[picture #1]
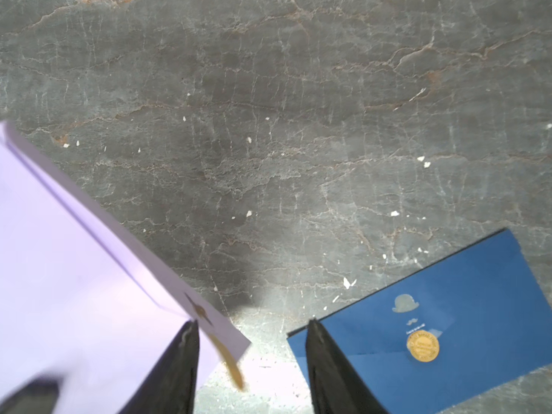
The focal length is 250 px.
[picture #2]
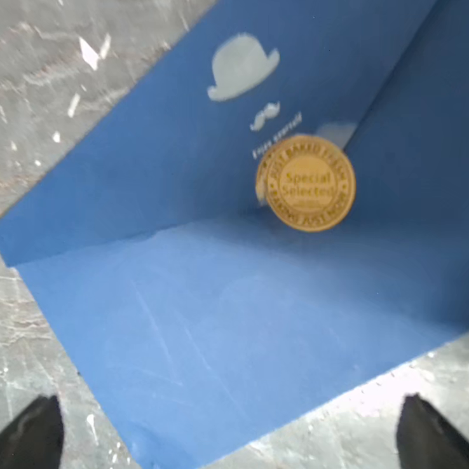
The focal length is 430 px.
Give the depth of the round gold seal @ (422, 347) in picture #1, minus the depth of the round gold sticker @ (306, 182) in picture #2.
110 mm
